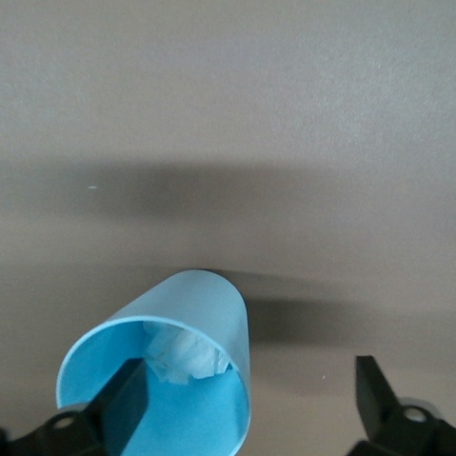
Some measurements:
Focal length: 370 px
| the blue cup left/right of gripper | left |
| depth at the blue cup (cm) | 18 |
